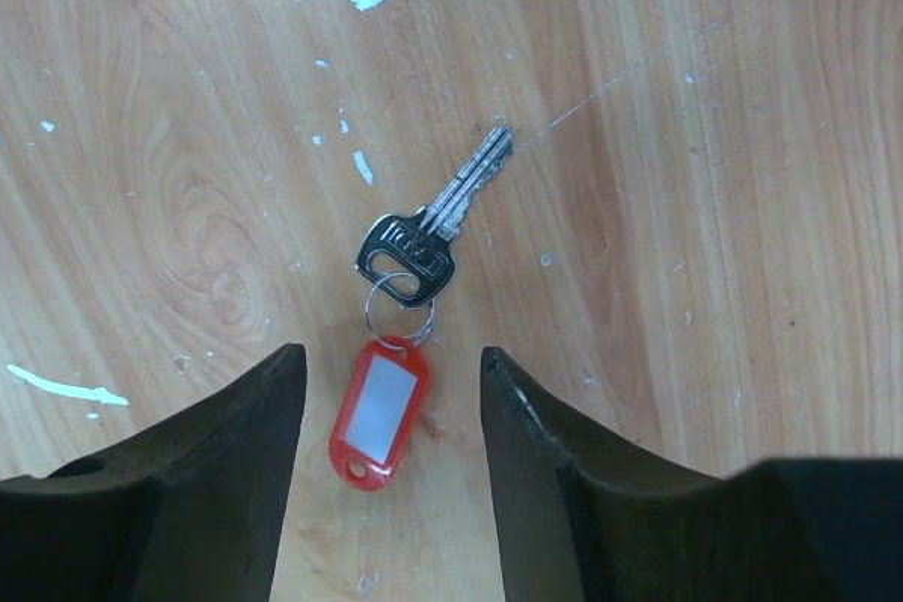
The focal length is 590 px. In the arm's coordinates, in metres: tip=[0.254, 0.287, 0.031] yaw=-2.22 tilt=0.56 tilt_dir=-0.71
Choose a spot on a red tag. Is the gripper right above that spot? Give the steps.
Red tag: pixel (380, 412)
Spot straight below the gripper: (390, 340)
Error right in the image ≈ -0.003 m
Error up in the image ≈ -0.020 m
Image right, in the arm's axes = (cos(yaw), sin(yaw)) = (cos(-2.22), sin(-2.22)) = (-0.605, -0.797)
Image up, in the arm's axes = (-sin(yaw), cos(yaw)) = (0.797, -0.605)
Move = error right * image right + error up * image up = -0.003 * (-0.605, -0.797) + (-0.020) * (0.797, -0.605) = (-0.014, 0.014) m
Goal = tip + move = (0.254, 0.287) + (-0.014, 0.014) = (0.240, 0.301) m
Length of the move = sqrt((-0.014)^2 + 0.014^2) = 0.01980 m
Lined up (within 0.02 m)? 0.01980 < 0.02, so yes
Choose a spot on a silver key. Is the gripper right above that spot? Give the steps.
Silver key: pixel (428, 236)
Spot straight below the gripper: (390, 340)
Error right in the image ≈ 0.010 m
Error up in the image ≈ 0.029 m
Image right, in the arm's axes = (cos(yaw), sin(yaw)) = (cos(-2.22), sin(-2.22)) = (-0.605, -0.797)
Image up, in the arm's axes = (-sin(yaw), cos(yaw)) = (0.797, -0.605)
Move = error right * image right + error up * image up = 0.010 * (-0.605, -0.797) + 0.029 * (0.797, -0.605) = (0.017, -0.026) m
Goal = tip + move = (0.254, 0.287) + (0.017, -0.026) = (0.271, 0.261) m
Length of the move = sqrt(0.017^2 + (-0.026)^2) = 0.031 m
Lined up (within 0.02 m)? 0.031 >= 0.02, so no
